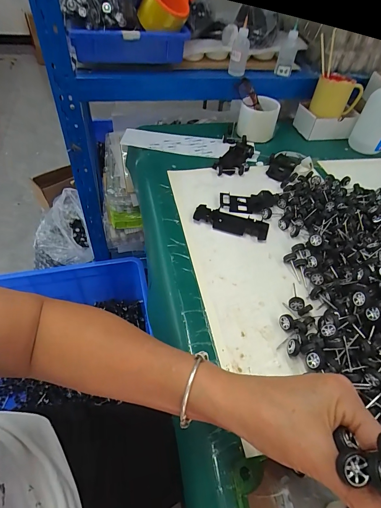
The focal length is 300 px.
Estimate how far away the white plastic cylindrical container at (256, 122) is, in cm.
69.5
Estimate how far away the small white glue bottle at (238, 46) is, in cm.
66.1
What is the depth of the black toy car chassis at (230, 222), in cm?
50.8
